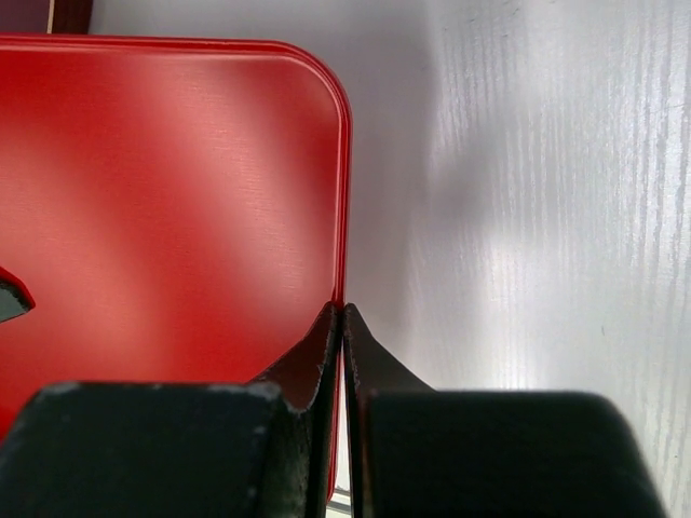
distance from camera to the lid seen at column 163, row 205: 15 centimetres
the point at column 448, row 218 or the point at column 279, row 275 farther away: The point at column 448, row 218
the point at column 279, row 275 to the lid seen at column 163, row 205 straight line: 5 centimetres
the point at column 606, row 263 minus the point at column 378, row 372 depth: 8 centimetres
